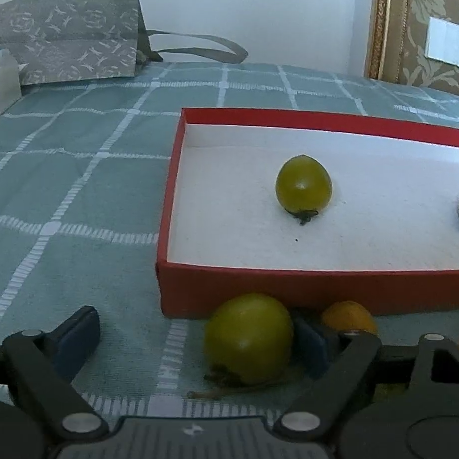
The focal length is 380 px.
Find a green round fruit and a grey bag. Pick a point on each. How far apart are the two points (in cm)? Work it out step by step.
Green round fruit: at (303, 188), depth ~ 21.2 cm
Grey bag: at (56, 41), depth ~ 46.1 cm
Gap in the image plane ~ 35.0 cm
Depth gap = 46.1 - 21.2 = 24.9 cm
Distance = sqrt(gap in the image plane**2 + depth gap**2) = sqrt(35.0**2 + 24.9**2) = 43.0 cm
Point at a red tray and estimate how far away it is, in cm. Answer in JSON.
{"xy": [345, 286], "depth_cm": 14.9}
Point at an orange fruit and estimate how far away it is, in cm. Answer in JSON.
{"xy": [348, 316], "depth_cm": 13.9}
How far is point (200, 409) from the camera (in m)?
0.128
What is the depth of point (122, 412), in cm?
12.6
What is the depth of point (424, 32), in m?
0.571
